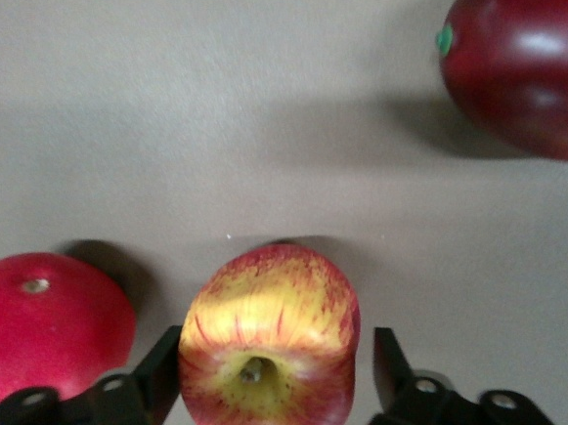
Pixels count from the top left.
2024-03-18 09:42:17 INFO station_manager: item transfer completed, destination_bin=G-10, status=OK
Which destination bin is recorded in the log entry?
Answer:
G-10
What distance lies between the red-and-yellow apple @ [270, 356] and the tips of the gripper, in inches?
Answer:
1.7 inches
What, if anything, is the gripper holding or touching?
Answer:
An apple is positioned between the gripper's open jaws, but it does not appear to be firmly gripped.
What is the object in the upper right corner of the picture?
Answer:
A glossy, dark red, rounded object with a green tip
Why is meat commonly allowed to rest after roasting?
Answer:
Resting allows the juices to redistribute, so that less liquid is lost when the meat is carved.
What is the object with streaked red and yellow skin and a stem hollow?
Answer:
An apple
